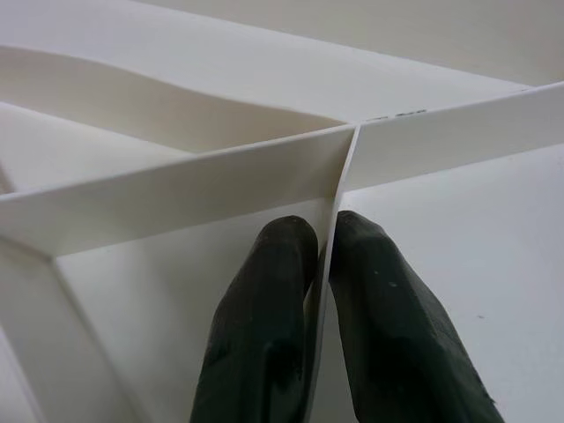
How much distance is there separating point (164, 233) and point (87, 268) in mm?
29

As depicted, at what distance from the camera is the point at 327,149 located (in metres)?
0.112

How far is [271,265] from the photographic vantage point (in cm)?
6.6

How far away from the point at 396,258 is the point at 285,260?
0.022 meters

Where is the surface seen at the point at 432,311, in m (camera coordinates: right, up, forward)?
(0.026, -0.018, 0.063)

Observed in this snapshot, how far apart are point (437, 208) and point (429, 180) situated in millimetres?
11

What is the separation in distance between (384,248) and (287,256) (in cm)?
2.0

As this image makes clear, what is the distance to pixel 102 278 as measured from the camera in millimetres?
117

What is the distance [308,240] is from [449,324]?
0.110 ft

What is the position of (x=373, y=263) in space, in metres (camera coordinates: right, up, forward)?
(0.017, -0.010, 0.069)

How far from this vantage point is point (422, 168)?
12.9 cm

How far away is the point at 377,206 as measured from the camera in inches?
4.82

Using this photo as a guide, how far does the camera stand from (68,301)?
114mm

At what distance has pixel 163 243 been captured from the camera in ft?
0.393

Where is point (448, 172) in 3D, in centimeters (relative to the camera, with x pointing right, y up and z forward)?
(6.1, 1.5, 13.3)

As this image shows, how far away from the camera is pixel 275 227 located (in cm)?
8.2

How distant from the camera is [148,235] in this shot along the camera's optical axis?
0.120 m

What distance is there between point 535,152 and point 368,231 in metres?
0.106
